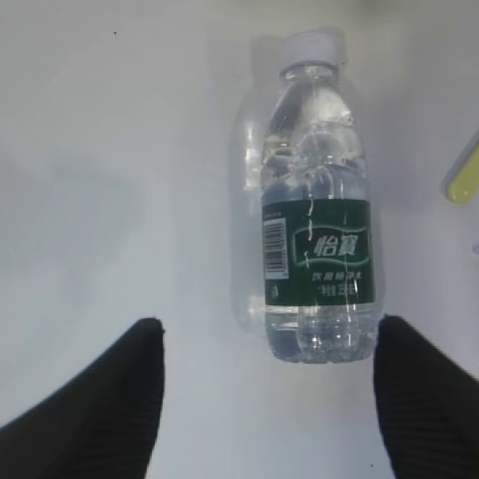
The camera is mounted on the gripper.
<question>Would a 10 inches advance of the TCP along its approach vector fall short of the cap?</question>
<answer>nope</answer>
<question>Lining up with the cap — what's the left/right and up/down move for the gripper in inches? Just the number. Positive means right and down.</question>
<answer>0.9, -2.6</answer>
